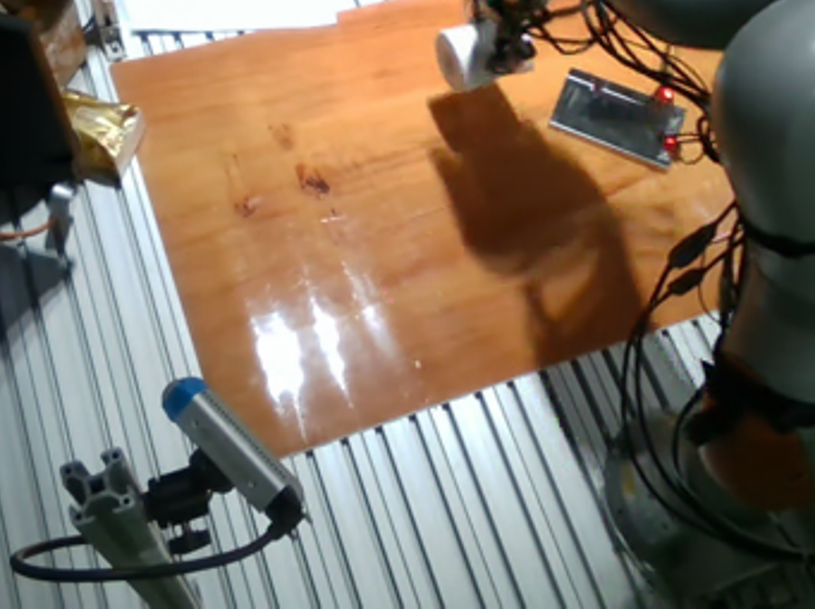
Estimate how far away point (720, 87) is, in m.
0.785
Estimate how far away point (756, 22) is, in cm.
78.6
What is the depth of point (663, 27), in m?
0.915
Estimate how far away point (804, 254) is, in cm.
83.6
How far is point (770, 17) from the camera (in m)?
0.779
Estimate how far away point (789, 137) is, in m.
0.747
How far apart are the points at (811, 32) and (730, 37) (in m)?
0.150
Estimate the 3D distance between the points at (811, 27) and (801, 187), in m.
0.113
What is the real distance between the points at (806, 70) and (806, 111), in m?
0.028
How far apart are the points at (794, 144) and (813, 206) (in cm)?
6.4
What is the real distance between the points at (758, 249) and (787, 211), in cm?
9.4
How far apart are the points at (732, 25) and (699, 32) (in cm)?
2.8
